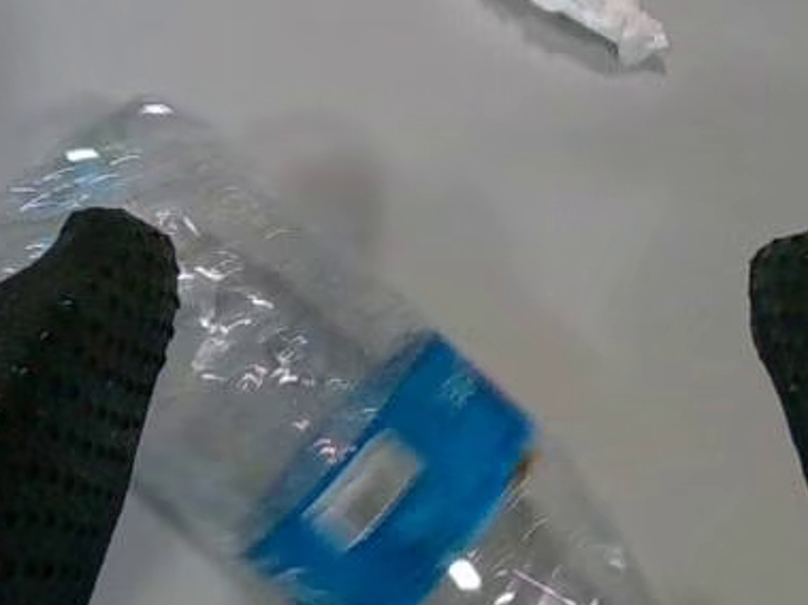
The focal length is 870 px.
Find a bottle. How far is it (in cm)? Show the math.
Location: (327, 444)
Opposite edges: (254, 567), (451, 345)
Apparent span = sqrt((451 - 254)^2 + (567 - 345)^2) = 297 px
Physical span: about 5.0 cm
Distance = focal length * physical span / apparent span = 870 * 5.0 / 297 = 14.6 cm
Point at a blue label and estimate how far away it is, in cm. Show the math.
Location: (369, 540)
Opposite edges: (349, 458), (465, 549)
Apparent span = sqrt((465 - 349)^2 + (549 - 458)^2) = 147 px
Physical span: about 2.4 cm
Distance = focal length * physical span / apparent span = 870 * 2.4 / 147 = 14.2 cm
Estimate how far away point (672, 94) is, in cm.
25.9
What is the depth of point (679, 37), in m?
0.273
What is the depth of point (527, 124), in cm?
23.2
